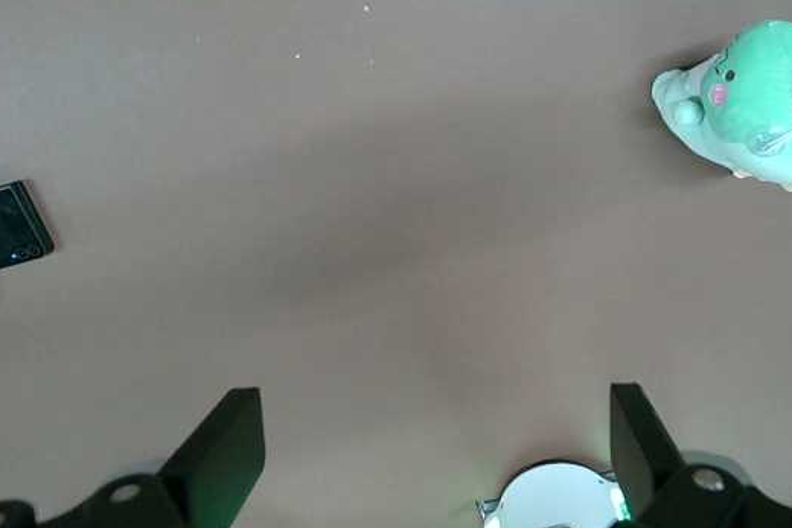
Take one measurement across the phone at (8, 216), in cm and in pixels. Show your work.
Real span: about 8.7 cm
Edge pixels: (0, 186), (22, 264)
Span in pixels = sqrt((22 - 0)^2 + (264 - 186)^2) = 81 px
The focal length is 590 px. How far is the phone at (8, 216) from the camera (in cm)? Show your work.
Depth = focal length * real span / span in pixels = 590 * 8.7 / 81 = 63.4 cm
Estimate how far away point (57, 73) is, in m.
0.583
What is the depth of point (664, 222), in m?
0.630
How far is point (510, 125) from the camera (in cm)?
59.9
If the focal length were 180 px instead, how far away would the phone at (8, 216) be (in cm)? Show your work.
Depth = focal length * real span / span in pixels = 180 * 8.7 / 81 = 19.3 cm
